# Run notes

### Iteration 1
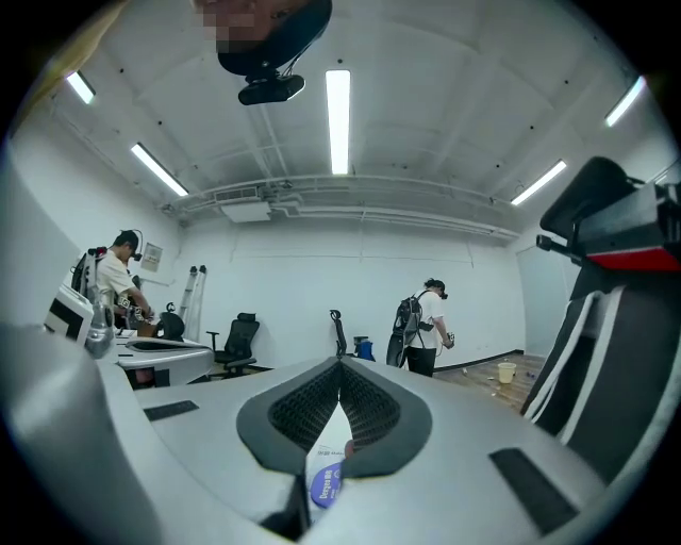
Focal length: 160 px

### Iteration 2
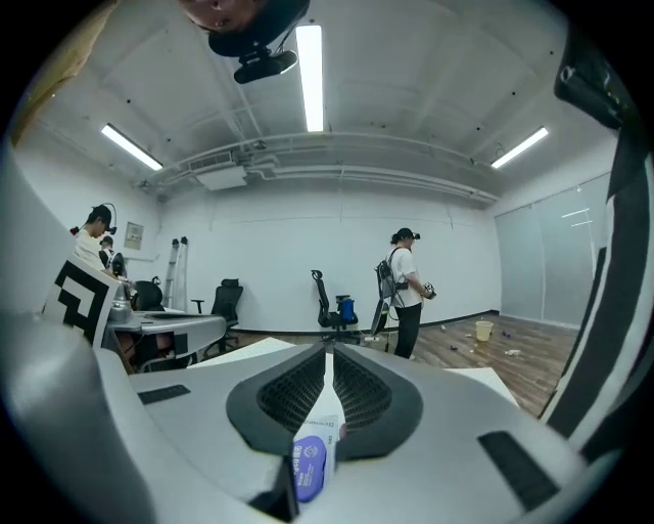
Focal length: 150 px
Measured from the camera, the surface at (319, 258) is 2.58 m away.
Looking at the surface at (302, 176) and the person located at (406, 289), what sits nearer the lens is the person located at (406, 289).
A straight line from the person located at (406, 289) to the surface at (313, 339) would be 1.70 m long.
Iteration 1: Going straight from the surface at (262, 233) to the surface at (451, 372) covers 4.36 m.
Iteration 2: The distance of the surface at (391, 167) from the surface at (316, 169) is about 1.58 m.
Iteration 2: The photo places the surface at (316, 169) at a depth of 2.16 m.
